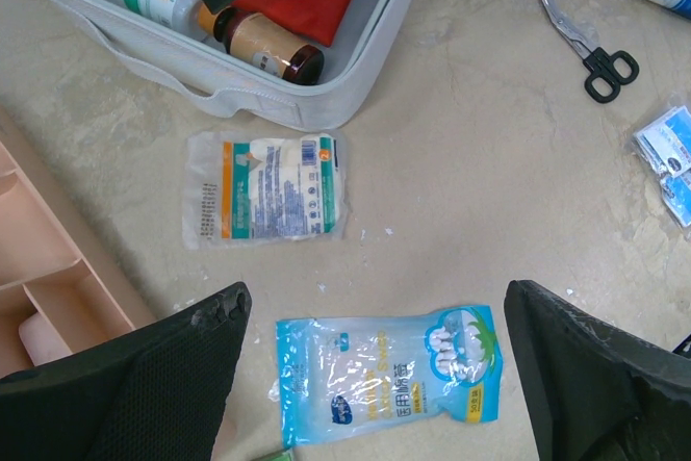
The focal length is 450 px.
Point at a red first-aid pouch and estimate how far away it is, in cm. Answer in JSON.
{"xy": [306, 2], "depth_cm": 37.7}
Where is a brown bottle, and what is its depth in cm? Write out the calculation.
Location: (260, 44)
Opposite edges: (198, 13), (321, 69)
Apparent span = √((321 - 198)² + (69 - 13)²) = 135 px
Actual span ≈ 10.6 cm
Depth = focal length · actual span / apparent span = 450 · 10.6 / 135 = 35.3 cm
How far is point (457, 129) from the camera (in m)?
0.403
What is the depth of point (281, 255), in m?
0.362
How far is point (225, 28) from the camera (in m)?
0.348
